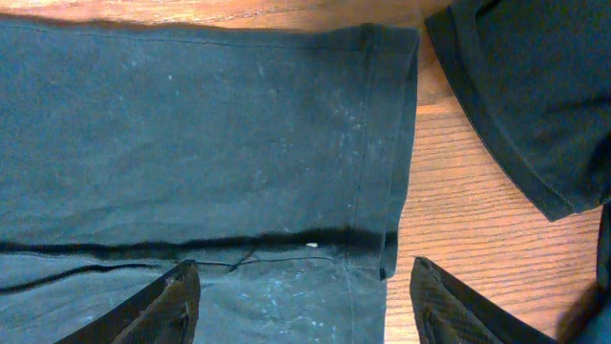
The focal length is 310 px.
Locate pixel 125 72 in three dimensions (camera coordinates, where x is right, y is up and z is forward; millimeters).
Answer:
(-109, 60, 189)

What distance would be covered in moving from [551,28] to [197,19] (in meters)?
0.21

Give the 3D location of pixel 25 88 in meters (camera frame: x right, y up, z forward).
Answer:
(-0.171, 0.051, 0.189)

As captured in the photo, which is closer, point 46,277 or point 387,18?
point 387,18

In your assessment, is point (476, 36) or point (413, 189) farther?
point (413, 189)

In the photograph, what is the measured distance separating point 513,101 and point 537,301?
14.8 centimetres

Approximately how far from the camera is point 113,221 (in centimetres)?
20.6

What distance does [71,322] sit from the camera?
21.9cm

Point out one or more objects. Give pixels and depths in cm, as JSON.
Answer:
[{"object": "tiny white fleck", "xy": [312, 245], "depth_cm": 20.9}]

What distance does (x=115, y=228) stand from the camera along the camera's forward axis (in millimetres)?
207

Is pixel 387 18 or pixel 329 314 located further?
pixel 329 314

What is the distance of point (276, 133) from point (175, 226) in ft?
0.30

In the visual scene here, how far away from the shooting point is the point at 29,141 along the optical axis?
0.20m

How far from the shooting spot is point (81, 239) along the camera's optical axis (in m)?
0.21

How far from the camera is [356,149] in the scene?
199mm

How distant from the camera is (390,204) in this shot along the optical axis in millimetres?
207

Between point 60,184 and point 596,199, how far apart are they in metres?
0.34

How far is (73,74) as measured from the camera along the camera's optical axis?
18.8cm
